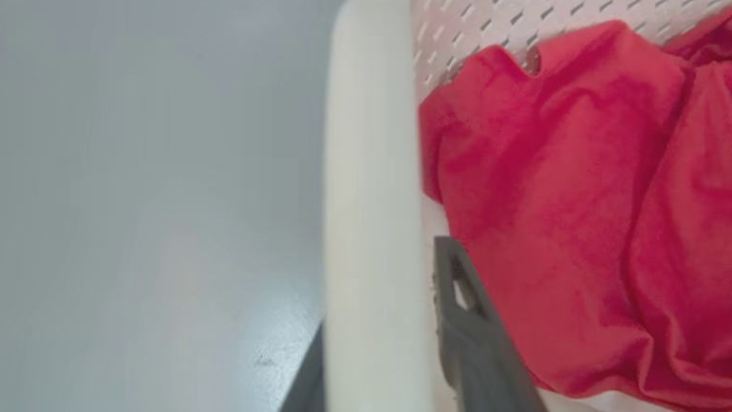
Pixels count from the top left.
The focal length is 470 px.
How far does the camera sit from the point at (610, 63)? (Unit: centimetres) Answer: 16.6
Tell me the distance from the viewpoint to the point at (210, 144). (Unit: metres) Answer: 0.206
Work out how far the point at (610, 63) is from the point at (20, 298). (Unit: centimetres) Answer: 25.5
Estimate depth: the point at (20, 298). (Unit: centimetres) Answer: 20.4
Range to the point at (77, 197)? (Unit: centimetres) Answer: 20.6
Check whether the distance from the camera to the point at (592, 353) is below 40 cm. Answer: yes
